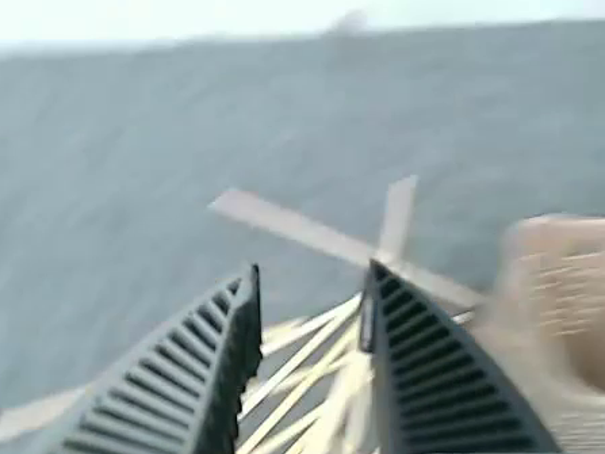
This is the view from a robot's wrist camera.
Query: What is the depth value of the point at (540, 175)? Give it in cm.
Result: It's about 45.3 cm away.
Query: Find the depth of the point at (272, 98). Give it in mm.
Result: Approximately 464 mm.
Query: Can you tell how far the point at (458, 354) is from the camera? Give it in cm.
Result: 10.0 cm, roughly.
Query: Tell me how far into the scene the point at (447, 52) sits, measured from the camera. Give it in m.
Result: Around 0.491 m.
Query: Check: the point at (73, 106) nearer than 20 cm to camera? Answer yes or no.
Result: No
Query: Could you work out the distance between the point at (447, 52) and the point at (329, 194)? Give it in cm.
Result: roughly 16.4 cm
